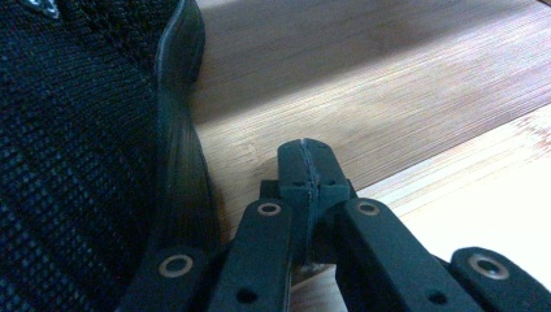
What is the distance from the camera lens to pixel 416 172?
11.6 centimetres

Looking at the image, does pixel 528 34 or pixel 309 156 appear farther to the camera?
pixel 528 34

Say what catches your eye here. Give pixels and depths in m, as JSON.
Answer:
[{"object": "bottom shelf", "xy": [390, 83], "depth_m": 0.143}]

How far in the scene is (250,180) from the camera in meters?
0.117

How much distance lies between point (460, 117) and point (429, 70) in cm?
3.2

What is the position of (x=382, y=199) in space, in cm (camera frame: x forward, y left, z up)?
(11.2, -4.3, -1.7)

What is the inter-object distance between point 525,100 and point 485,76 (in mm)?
21

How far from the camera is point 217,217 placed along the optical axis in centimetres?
9.9

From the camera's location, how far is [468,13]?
17.0 cm

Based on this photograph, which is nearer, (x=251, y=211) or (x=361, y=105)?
(x=251, y=211)

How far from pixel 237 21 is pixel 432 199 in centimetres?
14.9

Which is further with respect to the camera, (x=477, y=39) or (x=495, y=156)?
(x=477, y=39)

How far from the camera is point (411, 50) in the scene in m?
0.155

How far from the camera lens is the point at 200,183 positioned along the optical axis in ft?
0.317

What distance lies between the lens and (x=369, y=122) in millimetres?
130

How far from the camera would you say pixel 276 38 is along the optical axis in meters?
0.167

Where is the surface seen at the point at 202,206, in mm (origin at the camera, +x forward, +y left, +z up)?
(90, 23, -16)

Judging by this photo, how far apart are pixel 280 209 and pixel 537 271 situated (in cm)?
9.6
